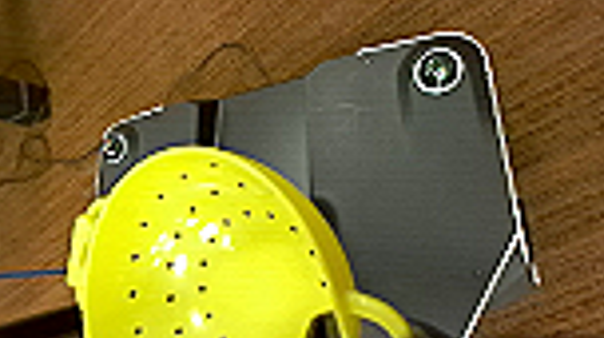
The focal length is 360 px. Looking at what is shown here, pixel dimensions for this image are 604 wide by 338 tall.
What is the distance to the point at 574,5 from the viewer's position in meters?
0.575

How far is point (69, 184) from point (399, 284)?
3.618 ft

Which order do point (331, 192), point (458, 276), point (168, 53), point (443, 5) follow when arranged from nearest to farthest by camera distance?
point (458, 276) → point (331, 192) → point (443, 5) → point (168, 53)

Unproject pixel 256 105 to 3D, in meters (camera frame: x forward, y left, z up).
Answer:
(0.579, 0.073, 0.102)

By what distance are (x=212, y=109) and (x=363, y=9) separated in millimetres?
374

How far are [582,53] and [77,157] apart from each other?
1.289 meters

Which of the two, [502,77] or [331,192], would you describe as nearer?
[331,192]

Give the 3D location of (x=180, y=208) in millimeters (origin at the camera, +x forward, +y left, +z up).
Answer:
(166, 55, -18)

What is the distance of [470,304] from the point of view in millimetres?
368

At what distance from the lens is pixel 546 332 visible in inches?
22.87

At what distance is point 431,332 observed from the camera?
0.349ft

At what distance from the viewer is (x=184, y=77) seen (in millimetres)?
932

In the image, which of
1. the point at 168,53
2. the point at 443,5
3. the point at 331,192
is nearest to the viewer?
the point at 331,192

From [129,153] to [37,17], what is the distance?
903 millimetres

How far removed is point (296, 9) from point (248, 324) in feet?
2.550

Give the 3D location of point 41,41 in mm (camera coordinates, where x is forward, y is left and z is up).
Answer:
(1174, 830, 408)

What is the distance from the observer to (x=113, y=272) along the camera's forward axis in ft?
0.528

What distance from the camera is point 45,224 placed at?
1176 millimetres

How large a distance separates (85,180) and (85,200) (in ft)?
0.197

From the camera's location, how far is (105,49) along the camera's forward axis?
1062 mm

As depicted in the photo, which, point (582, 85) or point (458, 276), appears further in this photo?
point (582, 85)

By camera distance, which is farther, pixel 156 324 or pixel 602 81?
pixel 602 81

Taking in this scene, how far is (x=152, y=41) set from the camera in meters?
0.979
